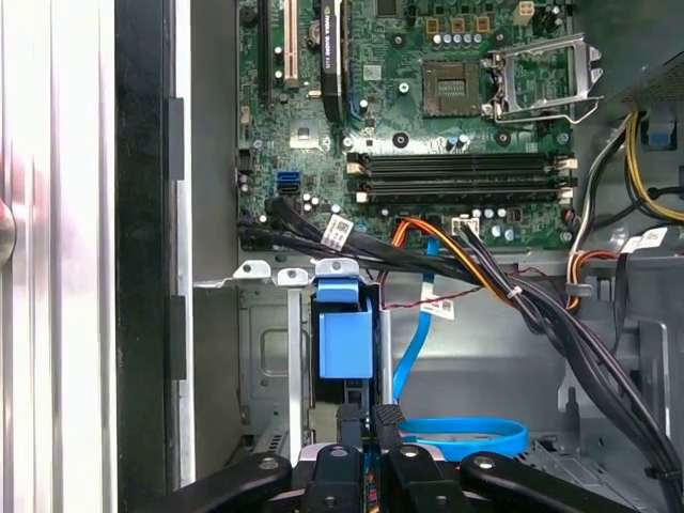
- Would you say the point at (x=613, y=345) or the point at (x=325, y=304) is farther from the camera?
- the point at (x=613, y=345)
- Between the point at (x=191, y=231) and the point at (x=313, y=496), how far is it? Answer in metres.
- 0.110 m
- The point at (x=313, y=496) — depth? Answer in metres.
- 0.090 m
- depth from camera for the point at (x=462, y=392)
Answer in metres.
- 0.324 m
